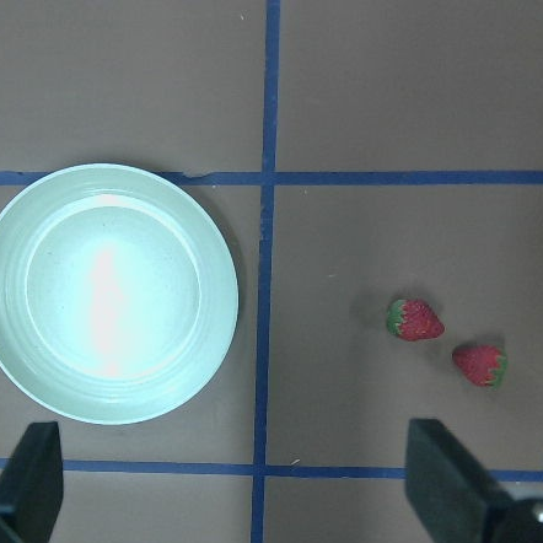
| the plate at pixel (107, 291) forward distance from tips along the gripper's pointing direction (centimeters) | 28.3 |
